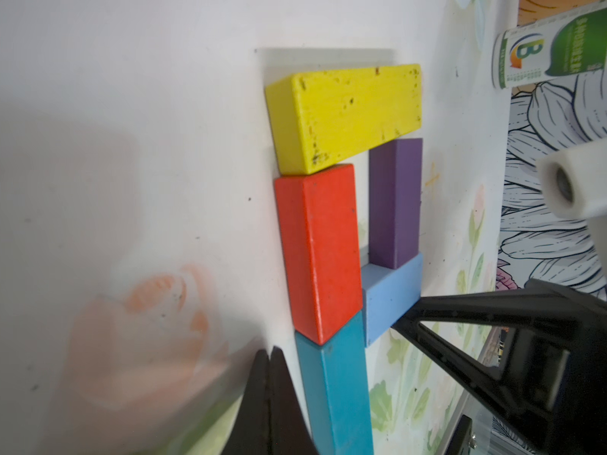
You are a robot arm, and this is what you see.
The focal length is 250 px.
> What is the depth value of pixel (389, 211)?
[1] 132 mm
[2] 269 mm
1
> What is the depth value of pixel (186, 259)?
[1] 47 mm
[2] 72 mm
2
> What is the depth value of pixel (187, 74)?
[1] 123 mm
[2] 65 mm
2
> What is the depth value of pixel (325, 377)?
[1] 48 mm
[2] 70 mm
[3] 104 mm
3
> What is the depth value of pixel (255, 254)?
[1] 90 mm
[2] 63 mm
1
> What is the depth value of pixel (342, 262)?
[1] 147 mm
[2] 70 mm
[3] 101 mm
3
